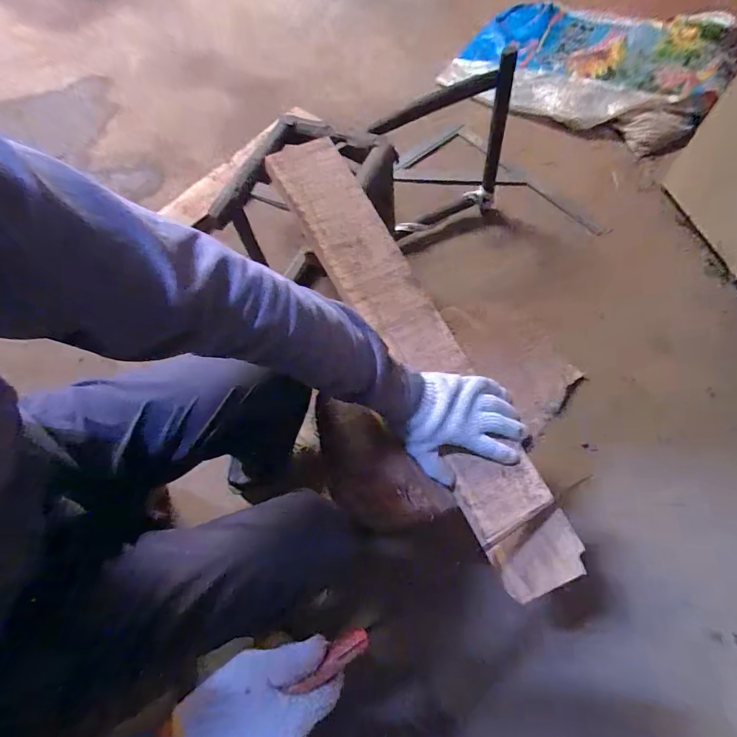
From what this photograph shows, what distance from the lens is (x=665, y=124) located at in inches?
45.37

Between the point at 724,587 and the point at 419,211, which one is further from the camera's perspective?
the point at 419,211

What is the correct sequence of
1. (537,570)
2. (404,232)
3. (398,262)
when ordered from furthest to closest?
1. (404,232)
2. (398,262)
3. (537,570)

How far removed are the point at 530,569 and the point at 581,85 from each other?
4.627ft

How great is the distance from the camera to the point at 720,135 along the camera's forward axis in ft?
3.42

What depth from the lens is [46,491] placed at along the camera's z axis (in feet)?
1.31

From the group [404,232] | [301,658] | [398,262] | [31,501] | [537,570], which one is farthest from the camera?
[404,232]

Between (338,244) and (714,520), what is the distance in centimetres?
95.3

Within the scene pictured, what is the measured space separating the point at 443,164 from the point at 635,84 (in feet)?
1.98

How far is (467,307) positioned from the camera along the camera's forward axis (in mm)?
1180

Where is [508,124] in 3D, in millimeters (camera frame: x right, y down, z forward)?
(447, -777, 1243)

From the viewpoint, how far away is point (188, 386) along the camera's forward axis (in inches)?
16.97

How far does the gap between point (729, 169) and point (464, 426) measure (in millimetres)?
1230

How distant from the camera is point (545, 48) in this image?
1351 mm

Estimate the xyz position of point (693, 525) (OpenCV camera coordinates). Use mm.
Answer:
(691, 333, 830)

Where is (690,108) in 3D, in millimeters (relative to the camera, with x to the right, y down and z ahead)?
(923, -747, 1120)

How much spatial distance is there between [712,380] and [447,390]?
0.83 meters

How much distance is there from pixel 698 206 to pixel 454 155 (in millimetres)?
742

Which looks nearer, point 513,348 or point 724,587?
point 724,587

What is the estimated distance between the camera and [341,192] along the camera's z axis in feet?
2.11

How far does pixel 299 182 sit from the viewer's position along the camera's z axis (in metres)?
0.63

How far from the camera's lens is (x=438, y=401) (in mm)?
495
